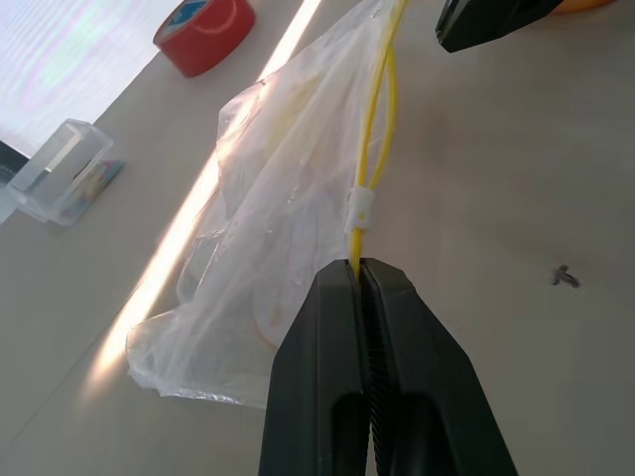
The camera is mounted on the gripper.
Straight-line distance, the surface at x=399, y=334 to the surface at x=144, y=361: 15.5 cm.
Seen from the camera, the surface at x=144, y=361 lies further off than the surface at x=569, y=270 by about 7.0 cm.
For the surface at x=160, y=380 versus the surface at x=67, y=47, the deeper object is the surface at x=67, y=47.
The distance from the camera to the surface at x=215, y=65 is 40.0 cm.
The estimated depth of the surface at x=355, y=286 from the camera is 8.2 cm.
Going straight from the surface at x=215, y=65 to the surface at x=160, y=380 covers 33.5 cm.
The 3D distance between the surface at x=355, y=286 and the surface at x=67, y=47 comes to 80.7 cm.
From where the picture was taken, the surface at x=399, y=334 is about 6.7 cm away.
